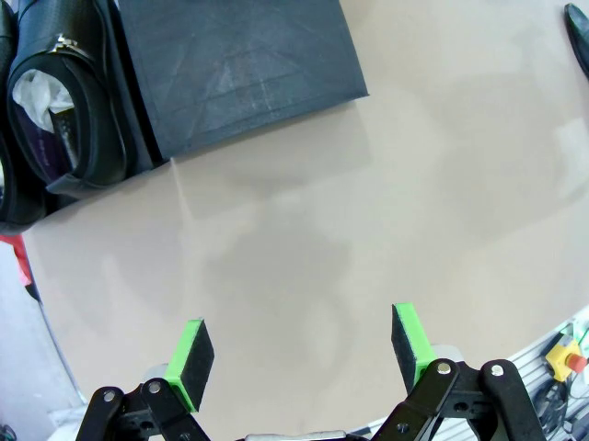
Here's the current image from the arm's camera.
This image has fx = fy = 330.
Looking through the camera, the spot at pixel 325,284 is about 38.1 centimetres away.
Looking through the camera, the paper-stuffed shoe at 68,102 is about 20.8 centimetres away.
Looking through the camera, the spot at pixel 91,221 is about 36.1 centimetres away.
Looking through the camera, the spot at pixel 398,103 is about 37.7 centimetres away.
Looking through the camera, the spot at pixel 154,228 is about 36.7 centimetres away.
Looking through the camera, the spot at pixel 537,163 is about 39.3 centimetres away.
